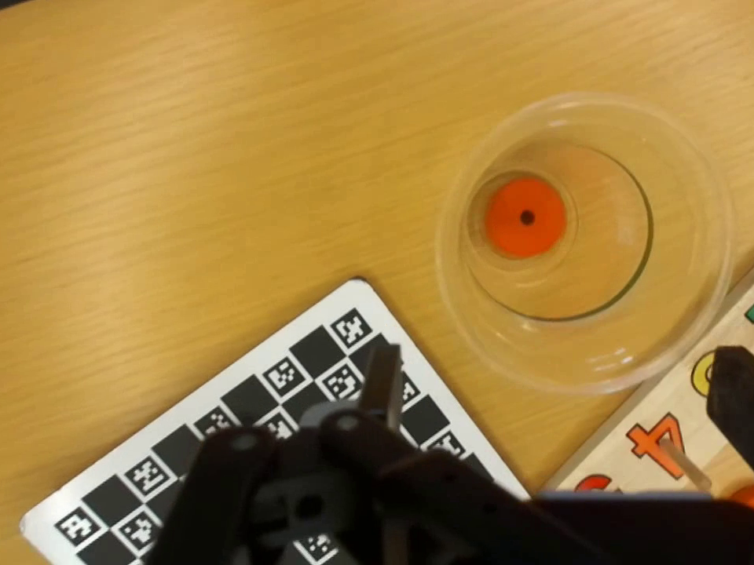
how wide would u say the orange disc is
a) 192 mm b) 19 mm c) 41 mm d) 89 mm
c) 41 mm

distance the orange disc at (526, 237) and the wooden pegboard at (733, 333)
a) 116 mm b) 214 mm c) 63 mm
a) 116 mm

